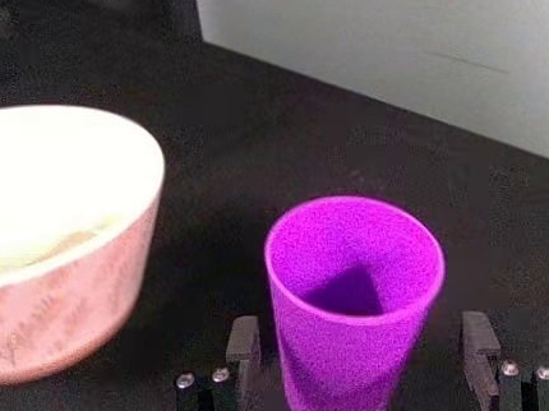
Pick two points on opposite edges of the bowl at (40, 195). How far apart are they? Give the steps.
Actual size ~ 13.5 cm
Edge pixels: (40, 106), (40, 377)
Apparent size = 377 - 106 = 271 px
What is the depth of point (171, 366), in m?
0.235
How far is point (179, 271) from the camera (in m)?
0.285
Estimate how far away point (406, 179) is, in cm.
37.8
